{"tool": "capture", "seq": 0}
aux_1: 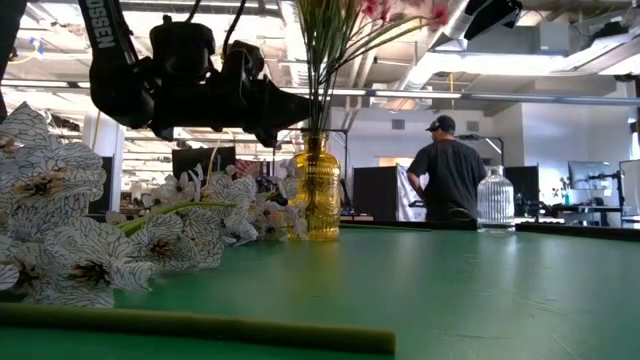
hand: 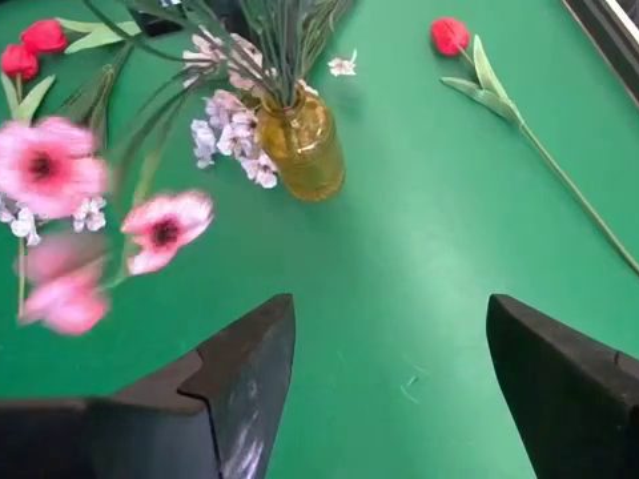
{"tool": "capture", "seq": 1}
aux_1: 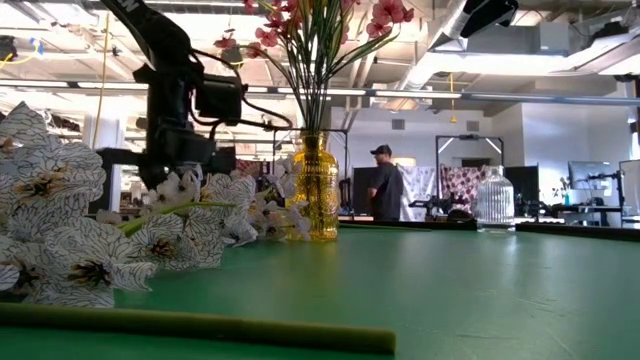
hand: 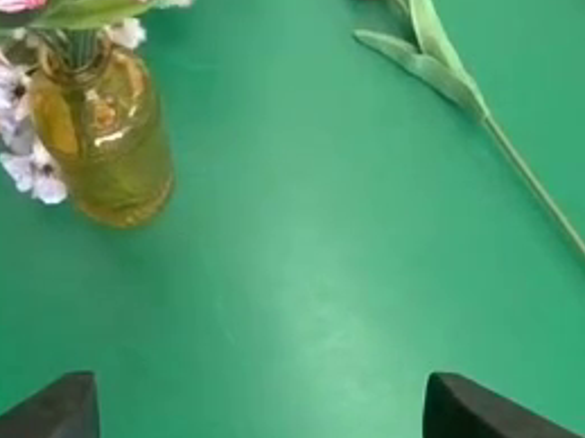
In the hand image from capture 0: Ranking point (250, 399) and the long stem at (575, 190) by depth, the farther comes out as the long stem at (575, 190).
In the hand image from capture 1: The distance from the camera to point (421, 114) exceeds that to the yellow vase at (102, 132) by 11.7 centimetres.
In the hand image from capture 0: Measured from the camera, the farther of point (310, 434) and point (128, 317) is point (128, 317).
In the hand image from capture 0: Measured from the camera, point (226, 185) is 45.3 centimetres away.
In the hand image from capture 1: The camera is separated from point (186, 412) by 37.9 centimetres.
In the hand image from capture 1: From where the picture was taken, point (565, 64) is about 47.7 centimetres away.
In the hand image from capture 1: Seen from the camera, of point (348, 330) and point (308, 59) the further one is point (308, 59).
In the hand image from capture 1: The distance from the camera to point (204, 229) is 42.3 centimetres.
